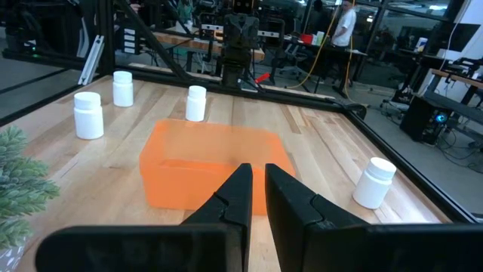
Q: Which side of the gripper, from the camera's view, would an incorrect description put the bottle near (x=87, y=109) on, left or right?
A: right
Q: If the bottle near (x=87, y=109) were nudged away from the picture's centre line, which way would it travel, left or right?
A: left
